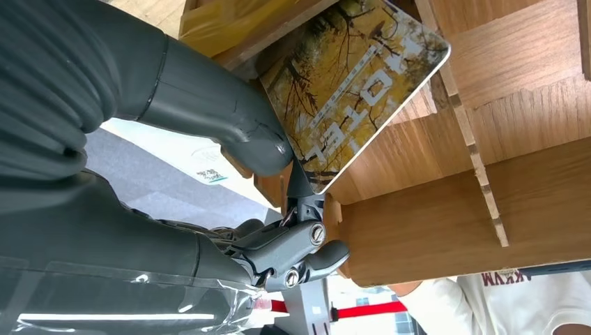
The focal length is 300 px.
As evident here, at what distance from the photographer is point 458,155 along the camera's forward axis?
190 millimetres

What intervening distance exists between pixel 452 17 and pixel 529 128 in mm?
95

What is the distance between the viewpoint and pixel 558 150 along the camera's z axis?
0.175 metres

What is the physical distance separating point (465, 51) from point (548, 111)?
67mm

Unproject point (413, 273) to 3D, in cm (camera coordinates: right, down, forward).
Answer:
(7.8, 6.8, 19.7)

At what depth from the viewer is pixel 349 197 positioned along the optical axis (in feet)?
0.774

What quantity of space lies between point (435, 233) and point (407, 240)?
1.9 cm

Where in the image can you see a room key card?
(356, 91)

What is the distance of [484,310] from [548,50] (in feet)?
2.266

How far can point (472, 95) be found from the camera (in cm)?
15.0

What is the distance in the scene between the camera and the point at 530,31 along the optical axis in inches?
4.93

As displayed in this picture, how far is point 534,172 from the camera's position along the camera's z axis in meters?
0.178

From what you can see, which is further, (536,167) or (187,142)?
(187,142)

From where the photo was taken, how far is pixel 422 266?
196mm

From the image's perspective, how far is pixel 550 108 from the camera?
0.514ft

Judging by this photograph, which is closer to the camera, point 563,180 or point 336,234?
point 563,180

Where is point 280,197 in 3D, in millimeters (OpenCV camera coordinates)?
(-9, 15, 176)

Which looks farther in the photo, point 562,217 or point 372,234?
point 372,234
